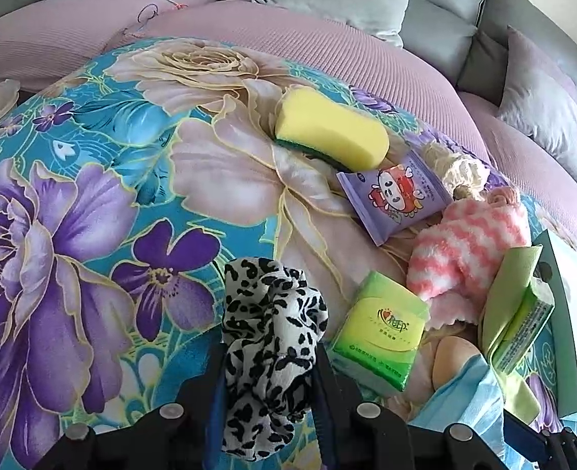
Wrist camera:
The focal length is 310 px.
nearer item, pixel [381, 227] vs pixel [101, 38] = Pixel [381, 227]
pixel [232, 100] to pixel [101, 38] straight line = 47.9 cm
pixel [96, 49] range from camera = 47.4 cm
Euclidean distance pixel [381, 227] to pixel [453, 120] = 39.8 cm
